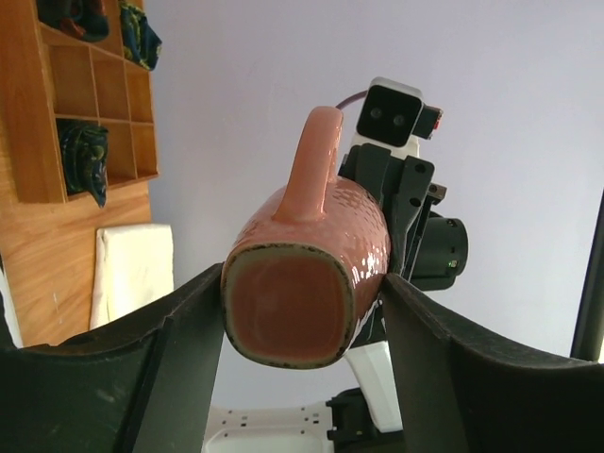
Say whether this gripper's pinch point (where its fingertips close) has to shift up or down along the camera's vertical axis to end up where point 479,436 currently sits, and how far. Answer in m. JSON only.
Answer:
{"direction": "down", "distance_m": 0.020}

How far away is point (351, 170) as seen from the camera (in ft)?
0.853

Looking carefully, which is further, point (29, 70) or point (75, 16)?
point (75, 16)

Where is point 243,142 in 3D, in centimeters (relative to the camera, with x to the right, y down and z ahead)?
(-13.2, -17.6, 74.8)

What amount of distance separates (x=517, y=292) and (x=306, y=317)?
0.829m

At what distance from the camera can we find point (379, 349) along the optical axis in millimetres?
397

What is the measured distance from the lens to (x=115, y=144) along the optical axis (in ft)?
1.735

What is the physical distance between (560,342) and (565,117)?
0.491 metres

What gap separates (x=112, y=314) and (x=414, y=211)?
1.630 ft

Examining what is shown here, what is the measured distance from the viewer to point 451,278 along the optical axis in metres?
0.351

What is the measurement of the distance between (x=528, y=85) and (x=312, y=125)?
0.743m

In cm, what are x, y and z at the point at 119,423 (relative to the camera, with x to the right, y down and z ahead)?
(-3.5, 3.5, 6.7)

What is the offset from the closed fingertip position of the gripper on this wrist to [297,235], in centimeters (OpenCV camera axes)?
(-0.2, -1.7, -4.0)

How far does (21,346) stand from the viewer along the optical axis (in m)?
0.372

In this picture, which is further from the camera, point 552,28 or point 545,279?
point 545,279

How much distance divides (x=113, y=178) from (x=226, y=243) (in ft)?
1.031

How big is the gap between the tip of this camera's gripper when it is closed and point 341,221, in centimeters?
3.5

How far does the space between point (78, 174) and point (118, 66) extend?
0.653 feet

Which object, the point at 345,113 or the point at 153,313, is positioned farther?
the point at 345,113

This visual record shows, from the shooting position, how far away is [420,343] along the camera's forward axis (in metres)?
0.097

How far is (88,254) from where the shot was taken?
507 millimetres

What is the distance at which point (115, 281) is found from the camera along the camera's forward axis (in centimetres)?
54.6

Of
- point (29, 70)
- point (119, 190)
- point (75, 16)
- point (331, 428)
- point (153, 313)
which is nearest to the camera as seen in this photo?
point (153, 313)

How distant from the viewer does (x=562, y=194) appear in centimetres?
74.5

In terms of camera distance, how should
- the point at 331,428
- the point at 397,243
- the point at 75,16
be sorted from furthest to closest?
the point at 331,428, the point at 75,16, the point at 397,243

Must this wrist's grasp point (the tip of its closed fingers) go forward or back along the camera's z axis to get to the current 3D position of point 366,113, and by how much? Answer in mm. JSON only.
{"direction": "forward", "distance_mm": 132}

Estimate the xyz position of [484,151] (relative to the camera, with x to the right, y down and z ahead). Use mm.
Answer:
(352, -156, 730)
